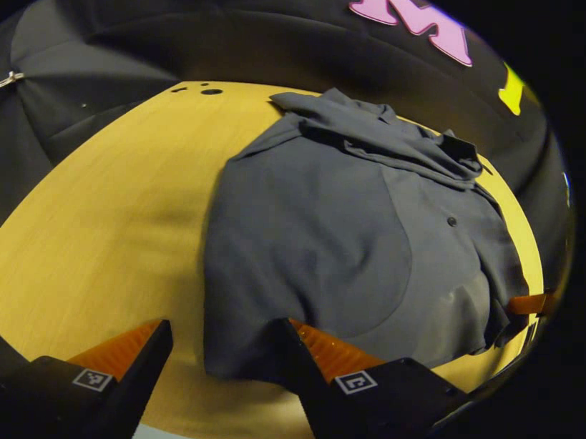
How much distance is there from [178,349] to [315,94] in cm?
65.9

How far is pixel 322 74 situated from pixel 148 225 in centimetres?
57.6

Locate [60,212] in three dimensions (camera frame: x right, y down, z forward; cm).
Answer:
(-23.9, -1.2, 14.8)

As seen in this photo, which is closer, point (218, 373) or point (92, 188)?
point (218, 373)

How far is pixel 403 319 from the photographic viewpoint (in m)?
0.156

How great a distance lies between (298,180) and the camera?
9.76 inches

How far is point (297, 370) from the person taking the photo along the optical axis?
0.311 ft

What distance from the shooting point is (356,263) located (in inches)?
7.24

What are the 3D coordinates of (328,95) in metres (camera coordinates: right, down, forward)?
(0.109, -0.333, 0.477)

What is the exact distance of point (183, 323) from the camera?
0.124m

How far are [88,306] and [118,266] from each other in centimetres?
4.6

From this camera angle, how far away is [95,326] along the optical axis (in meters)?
0.098

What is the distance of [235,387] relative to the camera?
0.341ft

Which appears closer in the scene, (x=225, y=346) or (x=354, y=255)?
(x=225, y=346)

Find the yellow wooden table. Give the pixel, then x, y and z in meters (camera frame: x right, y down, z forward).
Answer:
(107,237), at (-0.157, 0.016, 0.149)

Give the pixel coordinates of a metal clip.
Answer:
(8,80)

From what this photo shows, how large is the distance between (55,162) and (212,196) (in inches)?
23.56

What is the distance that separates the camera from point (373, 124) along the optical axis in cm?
34.1

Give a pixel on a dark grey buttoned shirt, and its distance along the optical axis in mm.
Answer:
(315, 237), 196 mm

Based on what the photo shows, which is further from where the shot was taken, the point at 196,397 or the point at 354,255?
the point at 354,255
